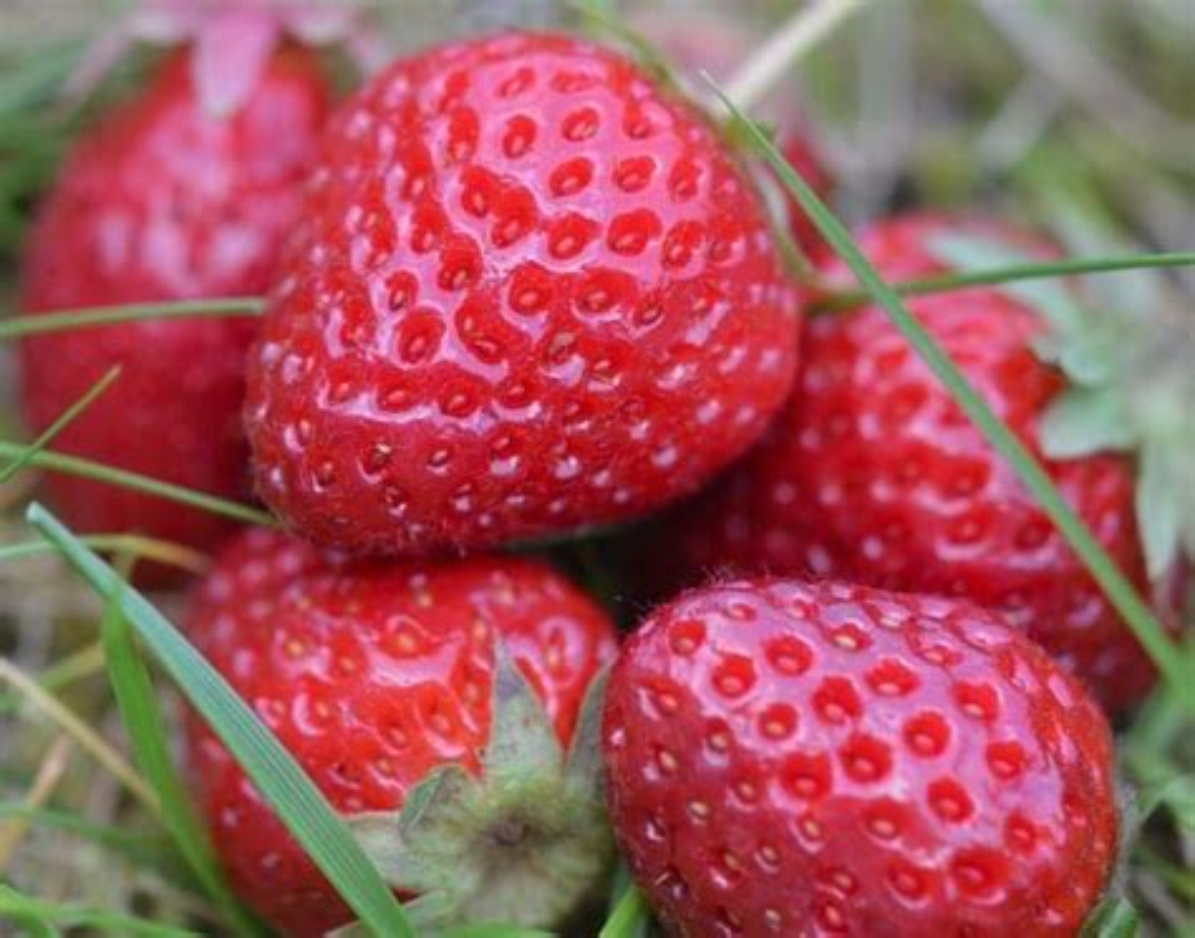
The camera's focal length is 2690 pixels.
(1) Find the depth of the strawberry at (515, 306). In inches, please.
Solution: 6 inches
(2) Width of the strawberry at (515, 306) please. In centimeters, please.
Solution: 3 centimeters
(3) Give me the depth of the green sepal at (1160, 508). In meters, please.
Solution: 0.16 meters
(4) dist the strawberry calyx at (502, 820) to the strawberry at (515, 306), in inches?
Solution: 1 inch
